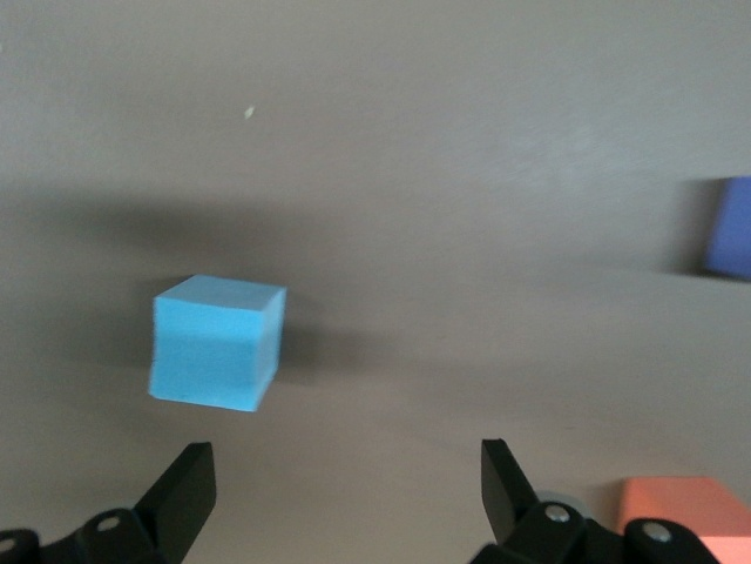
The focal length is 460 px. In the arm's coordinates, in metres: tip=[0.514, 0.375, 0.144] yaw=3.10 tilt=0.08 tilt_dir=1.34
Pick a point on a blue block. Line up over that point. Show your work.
Blue block: pixel (217, 326)
Where the gripper would land: (363, 329)
Gap right in the picture ≈ -0.077 m
Gap up in the picture ≈ 0.021 m
Picture right, in the arm's axes = (cos(yaw), sin(yaw)) = (cos(3.10), sin(3.10)) = (-0.999, 0.042)
Picture up, in the arm's axes = (-sin(yaw), cos(yaw)) = (-0.042, -0.999)
Move = gap right · picture right + gap up · picture up = -0.077 · (-0.999, 0.042) + 0.021 · (-0.042, -0.999) = (0.076, -0.024) m
New position = tip + move = (0.514, 0.375) + (0.076, -0.024) = (0.590, 0.351) m
Distance to move = √(0.076² + (-0.024)²) = 0.080 m
Lined up already (within 0.02 m)? 0.080 ≥ 0.02, so no
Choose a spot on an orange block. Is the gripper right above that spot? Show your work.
Orange block: pixel (697, 502)
Where the gripper would land: (363, 329)
Gap right in the picture ≈ 0.229 m
Gap up in the picture ≈ -0.121 m
Picture right, in the arm's axes = (cos(yaw), sin(yaw)) = (cos(3.10), sin(3.10)) = (-0.999, 0.042)
Picture up, in the arm's axes = (-sin(yaw), cos(yaw)) = (-0.042, -0.999)
Move = gap right · picture right + gap up · picture up = 0.229 · (-0.999, 0.042) + (-0.121) · (-0.042, -0.999) = (-0.224, 0.130) m
New position = tip + move = (0.514, 0.375) + (-0.224, 0.130) = (0.290, 0.505) m
Distance to move = √((-0.224)² + 0.130²) = 0.259 m
Lined up (within 0.02 m)? 0.259 ≥ 0.02, so no
